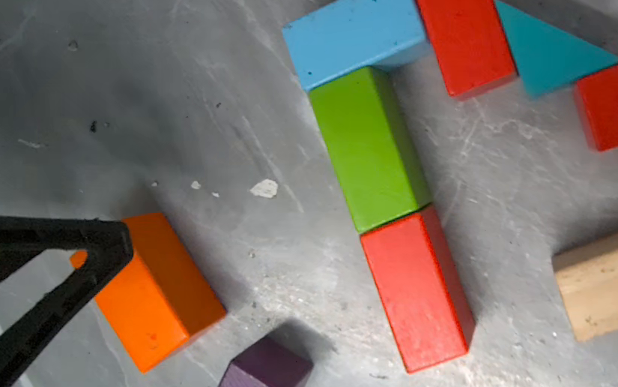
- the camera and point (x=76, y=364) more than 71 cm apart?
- Nope
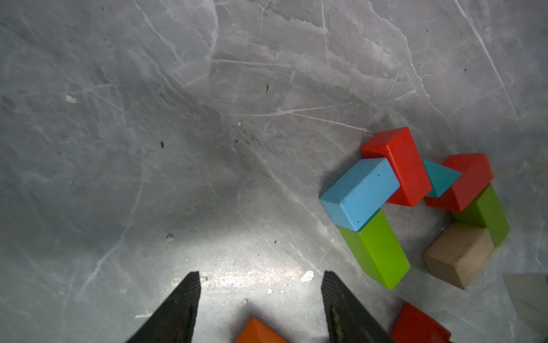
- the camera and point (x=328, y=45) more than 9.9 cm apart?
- Yep
